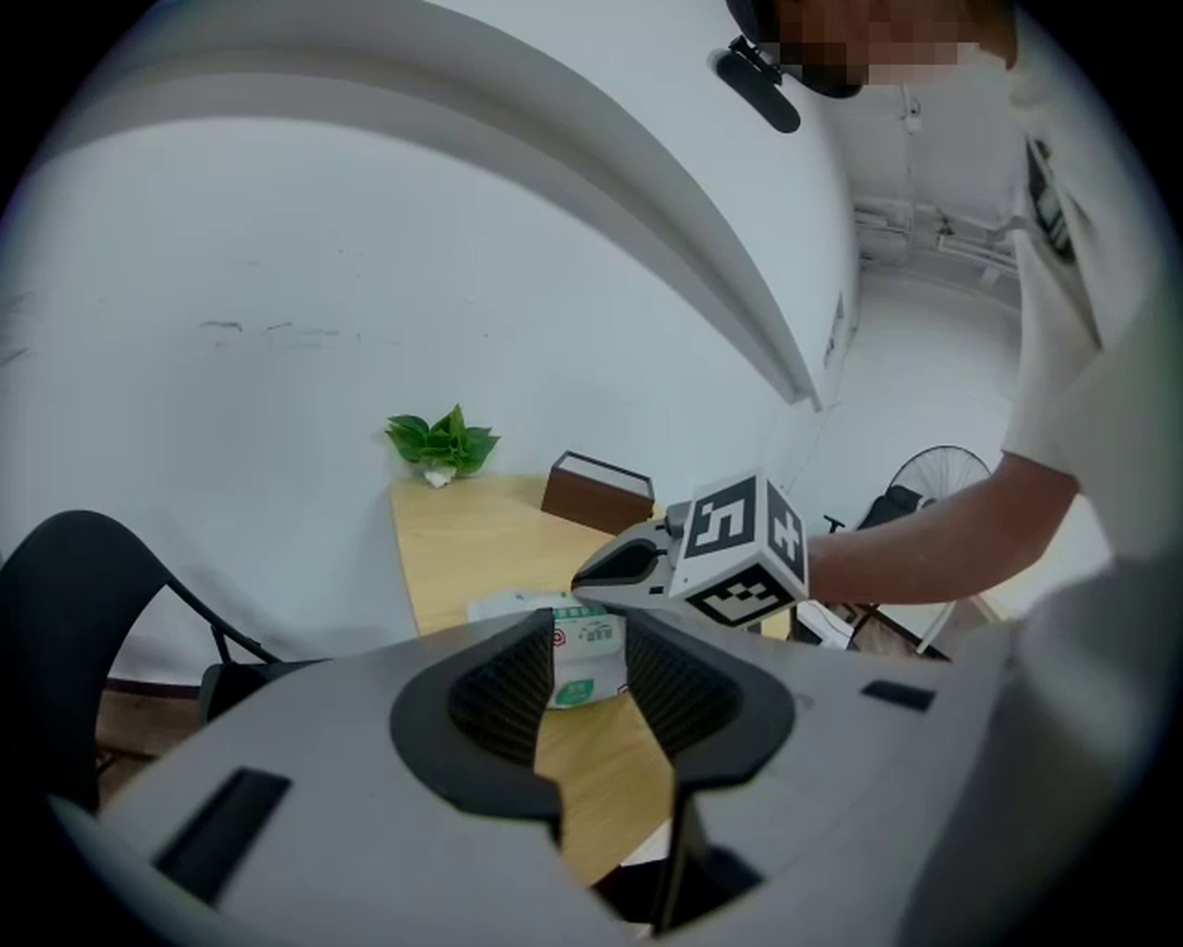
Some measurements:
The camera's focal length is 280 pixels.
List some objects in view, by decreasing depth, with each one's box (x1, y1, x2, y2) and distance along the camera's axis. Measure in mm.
1. brown tissue box: [542, 451, 654, 535]; 519 mm
2. green potted plant: [386, 405, 499, 488]; 462 mm

